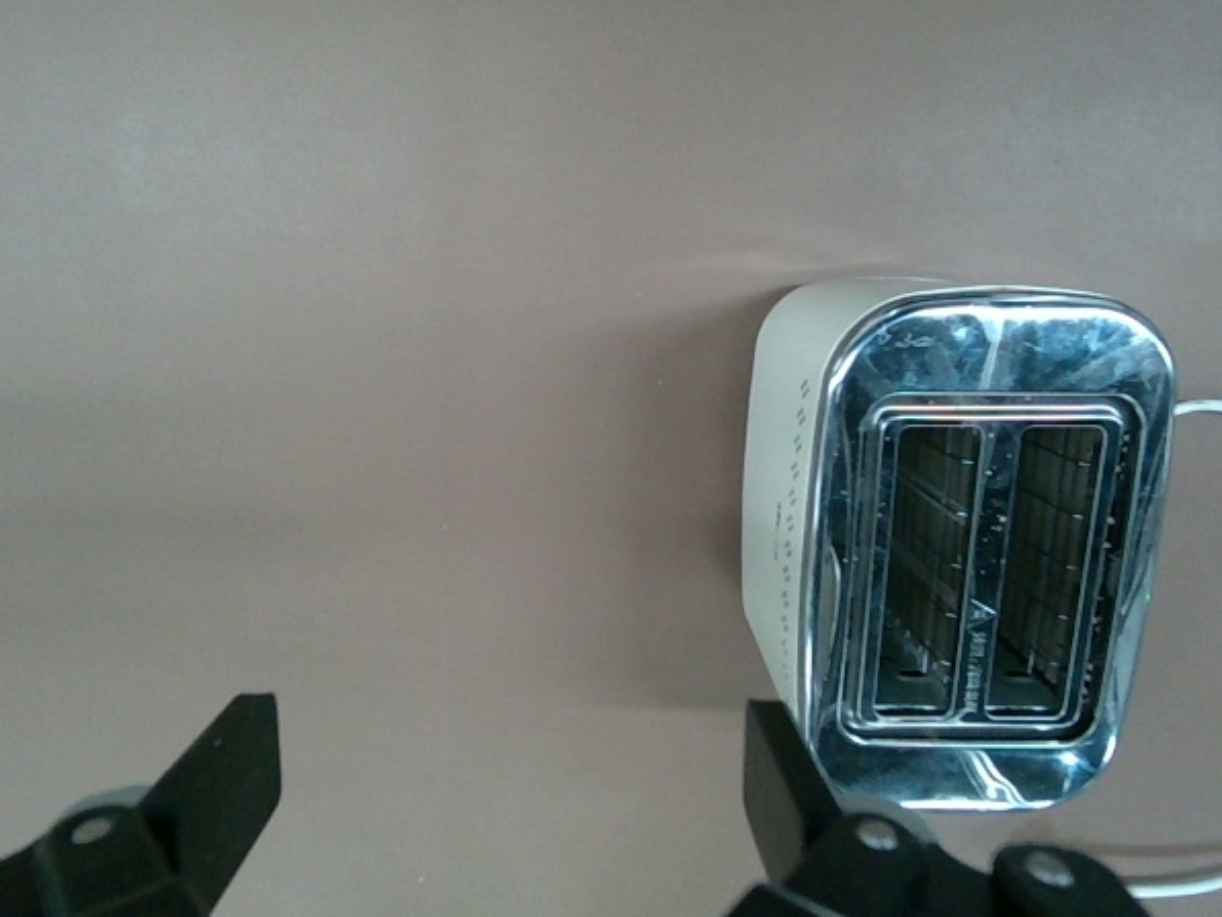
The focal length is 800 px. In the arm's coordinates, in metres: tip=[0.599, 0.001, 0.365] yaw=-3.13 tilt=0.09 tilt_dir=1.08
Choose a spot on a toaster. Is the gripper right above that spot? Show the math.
Toaster: pixel (956, 454)
Spot straight below the gripper: (572, 414)
Offset right in the picture ≈ 0.178 m
Offset up in the picture ≈ 0.009 m, ignoring height (the point only appears below the landing spot because of the viewpoint)
Picture right, in the arm's axes = (cos(yaw), sin(yaw)) = (cos(-3.13), sin(-3.13)) = (-1.000, -0.012)
Picture up, in the arm's axes = (-sin(yaw), cos(yaw)) = (0.012, -1.000)
Move = offset right × picture right + offset up × picture up = 0.178 × (-1.000, -0.012) + 0.009 × (0.012, -1.000) = (-0.178, -0.011) m
New position = tip + move = (0.599, 0.001) + (-0.178, -0.011) = (0.421, -0.010) m
Length of the move = √((-0.178)² + (-0.011)²) = 0.178 m
Lined up (within 0.02 m)? 0.178 ≥ 0.02, so no
